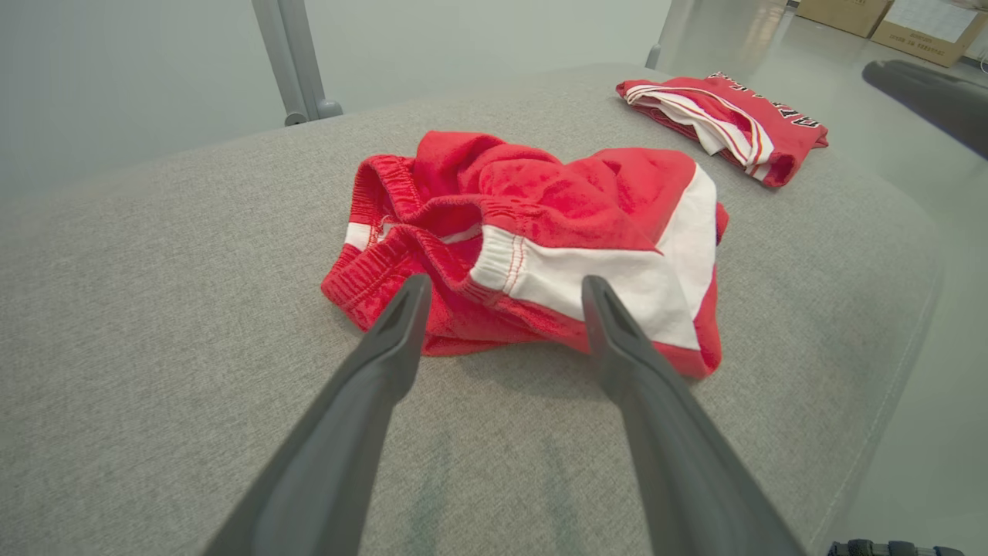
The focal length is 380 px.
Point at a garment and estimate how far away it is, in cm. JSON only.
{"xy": [492, 217], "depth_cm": 14.0}
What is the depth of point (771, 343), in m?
0.229
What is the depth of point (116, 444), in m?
0.148
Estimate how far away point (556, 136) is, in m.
0.356
